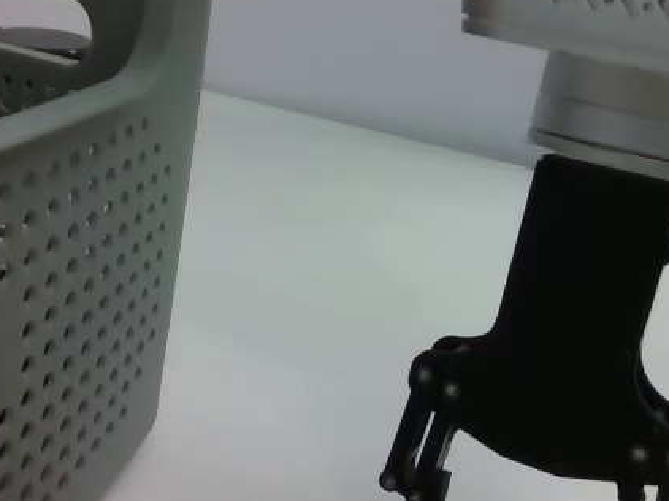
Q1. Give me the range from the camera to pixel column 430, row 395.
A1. 292 millimetres.

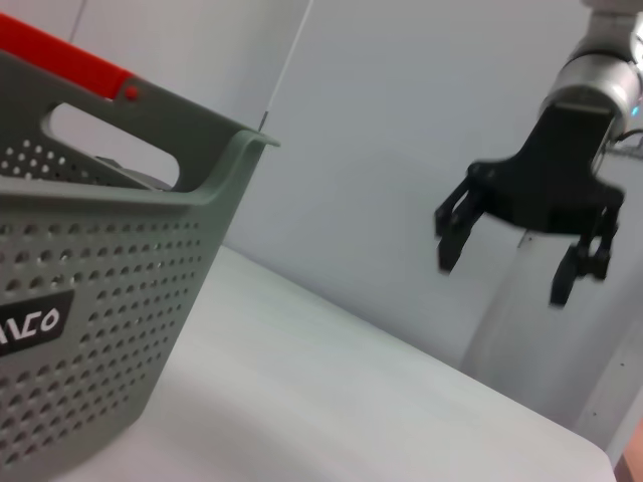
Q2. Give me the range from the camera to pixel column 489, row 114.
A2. 807 millimetres.

